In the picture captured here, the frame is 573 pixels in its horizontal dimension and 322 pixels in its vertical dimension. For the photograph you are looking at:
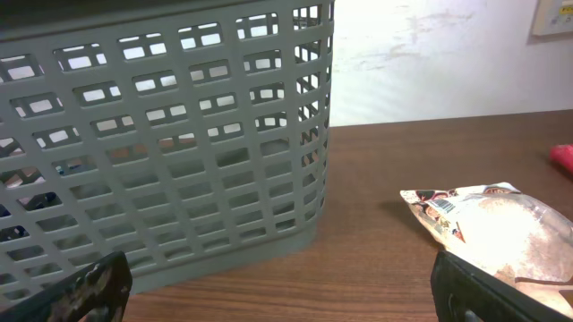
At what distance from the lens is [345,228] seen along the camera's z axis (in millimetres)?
351

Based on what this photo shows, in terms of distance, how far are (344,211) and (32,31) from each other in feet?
1.108

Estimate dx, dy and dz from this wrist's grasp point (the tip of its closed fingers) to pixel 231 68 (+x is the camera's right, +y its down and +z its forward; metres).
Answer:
(-0.035, -0.096, 0.099)

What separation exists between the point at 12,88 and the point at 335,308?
289 millimetres

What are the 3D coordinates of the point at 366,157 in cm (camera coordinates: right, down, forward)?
(13.9, -0.4, 49.0)

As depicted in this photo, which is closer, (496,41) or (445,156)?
(445,156)

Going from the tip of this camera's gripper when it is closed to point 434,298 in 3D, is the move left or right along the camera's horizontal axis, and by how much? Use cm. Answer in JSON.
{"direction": "right", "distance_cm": 4.6}

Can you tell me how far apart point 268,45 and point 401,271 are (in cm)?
24.5

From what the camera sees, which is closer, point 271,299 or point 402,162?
point 271,299

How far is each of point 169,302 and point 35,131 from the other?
20.0 cm

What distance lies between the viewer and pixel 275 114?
23.4 centimetres

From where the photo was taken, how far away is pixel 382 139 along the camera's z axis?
1.775 feet

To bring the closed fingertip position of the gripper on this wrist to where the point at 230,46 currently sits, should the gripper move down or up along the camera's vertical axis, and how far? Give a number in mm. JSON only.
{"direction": "up", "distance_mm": 107}

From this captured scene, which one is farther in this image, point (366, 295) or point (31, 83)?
point (366, 295)

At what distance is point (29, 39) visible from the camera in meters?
0.161

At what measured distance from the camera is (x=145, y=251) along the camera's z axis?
0.276 m

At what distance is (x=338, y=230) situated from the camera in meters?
0.350

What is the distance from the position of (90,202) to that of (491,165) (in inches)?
19.60

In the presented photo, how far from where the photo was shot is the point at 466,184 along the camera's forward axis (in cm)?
39.1

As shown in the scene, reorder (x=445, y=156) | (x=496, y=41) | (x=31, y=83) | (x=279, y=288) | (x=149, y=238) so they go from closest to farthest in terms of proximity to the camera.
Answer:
1. (x=31, y=83)
2. (x=149, y=238)
3. (x=279, y=288)
4. (x=445, y=156)
5. (x=496, y=41)

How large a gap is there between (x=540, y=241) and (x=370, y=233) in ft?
0.506

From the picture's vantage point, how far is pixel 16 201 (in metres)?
0.214

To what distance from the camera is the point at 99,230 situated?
0.825ft

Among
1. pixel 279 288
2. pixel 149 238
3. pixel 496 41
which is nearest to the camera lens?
pixel 149 238

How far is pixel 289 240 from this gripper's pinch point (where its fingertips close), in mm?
225

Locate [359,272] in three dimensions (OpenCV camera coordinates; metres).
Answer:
(0.076, 0.114, 0.293)

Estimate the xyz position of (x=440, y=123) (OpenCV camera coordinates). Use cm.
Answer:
(30.5, -7.1, 56.4)
